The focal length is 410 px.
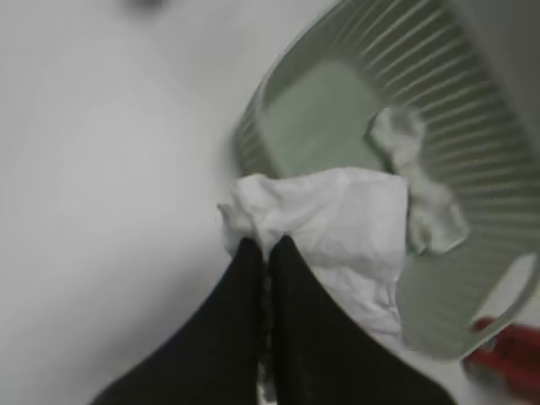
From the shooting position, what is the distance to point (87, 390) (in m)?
0.259

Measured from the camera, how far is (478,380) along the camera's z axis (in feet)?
1.132

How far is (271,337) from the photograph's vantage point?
4.46 inches

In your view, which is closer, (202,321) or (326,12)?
(202,321)

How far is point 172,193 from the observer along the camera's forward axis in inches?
11.21

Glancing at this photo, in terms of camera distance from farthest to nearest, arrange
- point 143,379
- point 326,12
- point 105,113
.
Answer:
1. point 105,113
2. point 326,12
3. point 143,379

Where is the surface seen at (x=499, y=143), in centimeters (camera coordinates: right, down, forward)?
(16.1, -3.1, 29.6)

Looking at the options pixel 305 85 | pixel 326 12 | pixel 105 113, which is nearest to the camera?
pixel 326 12

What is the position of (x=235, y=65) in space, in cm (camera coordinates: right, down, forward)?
(-2.6, -8.9, 30.2)

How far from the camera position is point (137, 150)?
279 mm

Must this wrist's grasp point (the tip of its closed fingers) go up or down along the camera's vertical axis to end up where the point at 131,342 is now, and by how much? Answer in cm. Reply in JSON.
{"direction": "down", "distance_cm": 7.6}

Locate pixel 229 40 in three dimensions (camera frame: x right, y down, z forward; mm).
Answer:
(-31, -106, 302)

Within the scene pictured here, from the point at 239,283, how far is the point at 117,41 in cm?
24.0

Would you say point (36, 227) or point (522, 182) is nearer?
point (36, 227)

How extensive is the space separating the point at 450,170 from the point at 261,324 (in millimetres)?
283

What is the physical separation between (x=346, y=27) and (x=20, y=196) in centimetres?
24.1

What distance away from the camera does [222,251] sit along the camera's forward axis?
0.294 m

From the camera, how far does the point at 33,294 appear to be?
255 millimetres

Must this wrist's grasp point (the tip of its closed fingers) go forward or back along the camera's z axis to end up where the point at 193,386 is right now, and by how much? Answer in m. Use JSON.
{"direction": "back", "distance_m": 0.063}

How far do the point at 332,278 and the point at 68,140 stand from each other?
0.208 metres

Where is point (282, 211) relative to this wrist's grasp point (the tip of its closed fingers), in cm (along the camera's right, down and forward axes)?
(0.4, -1.8, 0.9)

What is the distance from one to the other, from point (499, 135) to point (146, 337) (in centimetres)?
27.8

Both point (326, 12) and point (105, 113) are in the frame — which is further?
point (105, 113)

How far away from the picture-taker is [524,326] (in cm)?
32.9

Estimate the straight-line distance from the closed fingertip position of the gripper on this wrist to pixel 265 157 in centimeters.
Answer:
12.8

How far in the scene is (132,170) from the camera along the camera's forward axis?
0.911 ft
